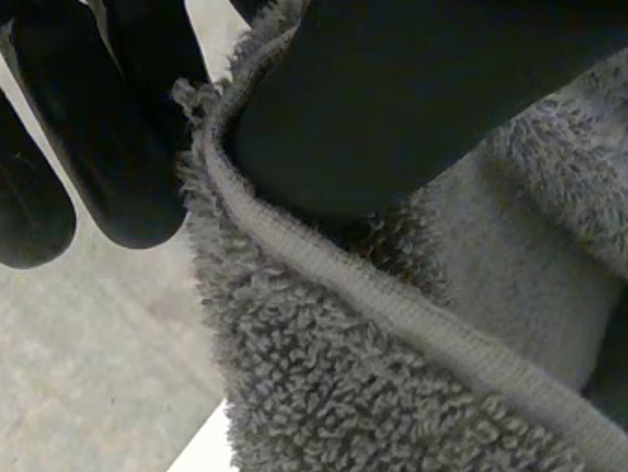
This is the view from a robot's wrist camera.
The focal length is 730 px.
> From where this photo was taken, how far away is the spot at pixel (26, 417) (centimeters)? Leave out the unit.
64.8
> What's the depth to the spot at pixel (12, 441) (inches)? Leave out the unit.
25.2
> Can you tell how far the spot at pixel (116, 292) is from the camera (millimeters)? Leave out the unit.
707
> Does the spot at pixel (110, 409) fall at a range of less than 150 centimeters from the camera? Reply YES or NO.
YES
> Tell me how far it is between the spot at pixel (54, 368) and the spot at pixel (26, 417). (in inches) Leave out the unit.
2.0
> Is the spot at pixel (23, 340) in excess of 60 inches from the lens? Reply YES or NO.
NO
